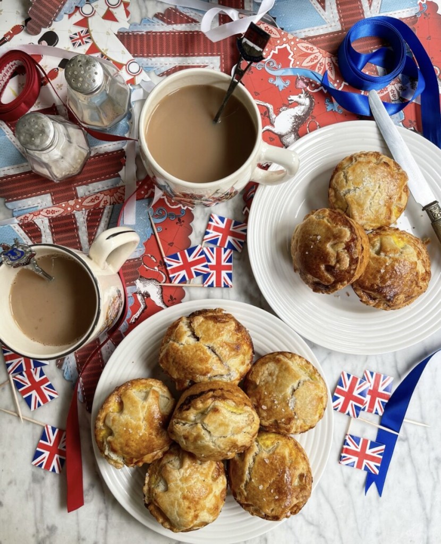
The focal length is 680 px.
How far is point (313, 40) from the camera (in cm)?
63.1
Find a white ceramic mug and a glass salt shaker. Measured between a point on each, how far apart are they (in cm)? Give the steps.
White ceramic mug: at (235, 178), depth ≈ 50.9 cm
Glass salt shaker: at (52, 145), depth ≈ 55.2 cm
Offset in the image plane ≈ 15.1 cm
Depth offset = 55.2 − 50.9 = 4.3 cm
Total distance = √(offset in the image plane² + depth offset²) = √(15.1² + 4.3²) = 15.7 cm
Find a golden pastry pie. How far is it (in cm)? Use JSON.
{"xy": [206, 348], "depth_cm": 53.4}
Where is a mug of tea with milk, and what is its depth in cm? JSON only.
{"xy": [204, 141], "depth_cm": 52.9}
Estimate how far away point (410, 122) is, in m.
0.626
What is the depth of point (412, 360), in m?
0.617
